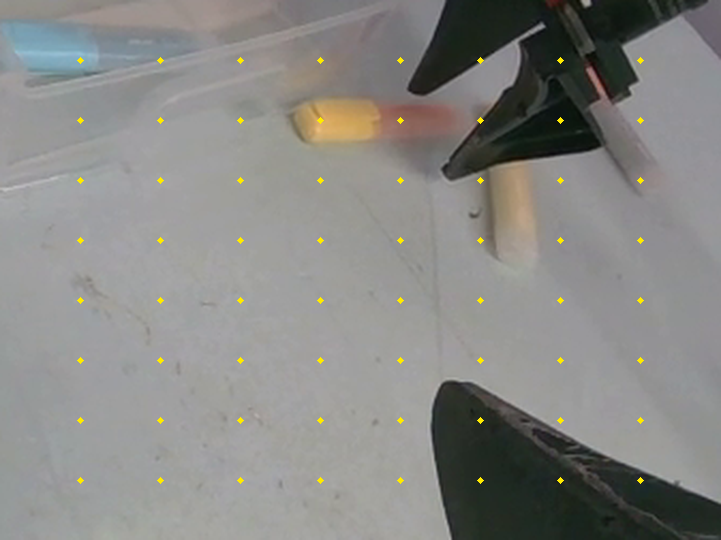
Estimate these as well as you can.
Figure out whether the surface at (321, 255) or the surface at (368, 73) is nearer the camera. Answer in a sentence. The surface at (321, 255) is closest.
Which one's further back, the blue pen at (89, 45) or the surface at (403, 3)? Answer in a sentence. I'd go with the surface at (403, 3).
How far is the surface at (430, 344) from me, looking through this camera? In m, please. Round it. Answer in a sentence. It's 0.46 m away.
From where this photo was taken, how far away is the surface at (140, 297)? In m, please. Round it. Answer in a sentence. The camera is 0.38 m from the surface at (140, 297).
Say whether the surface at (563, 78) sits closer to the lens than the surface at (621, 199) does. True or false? True.
